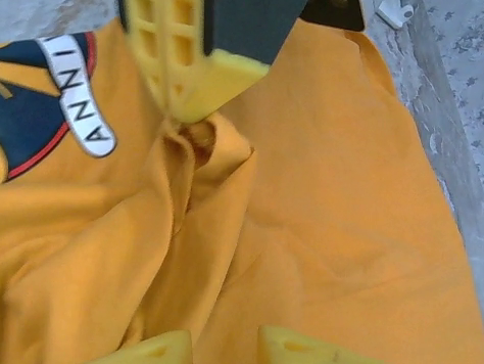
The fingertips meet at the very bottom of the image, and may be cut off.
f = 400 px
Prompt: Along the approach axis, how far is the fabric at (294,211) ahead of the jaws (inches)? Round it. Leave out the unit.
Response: 7

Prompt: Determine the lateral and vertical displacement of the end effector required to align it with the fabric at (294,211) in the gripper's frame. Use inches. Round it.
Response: right by 2 / down by 2

